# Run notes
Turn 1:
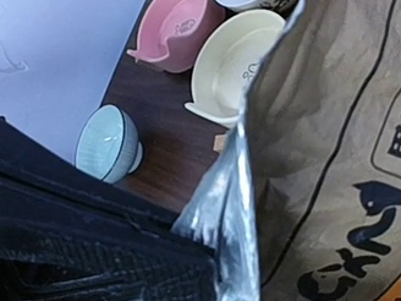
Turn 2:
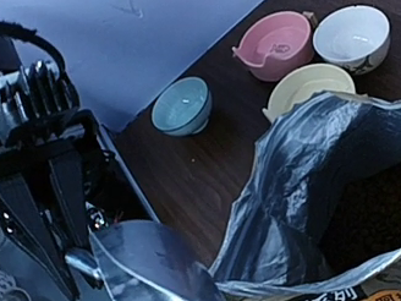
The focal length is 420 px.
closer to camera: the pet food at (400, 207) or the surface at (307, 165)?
the surface at (307, 165)
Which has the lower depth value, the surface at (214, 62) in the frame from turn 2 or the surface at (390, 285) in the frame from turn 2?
the surface at (390, 285) in the frame from turn 2
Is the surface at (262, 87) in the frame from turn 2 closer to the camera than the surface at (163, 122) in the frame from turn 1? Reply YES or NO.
NO
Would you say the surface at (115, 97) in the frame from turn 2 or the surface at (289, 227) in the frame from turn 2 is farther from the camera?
the surface at (115, 97) in the frame from turn 2
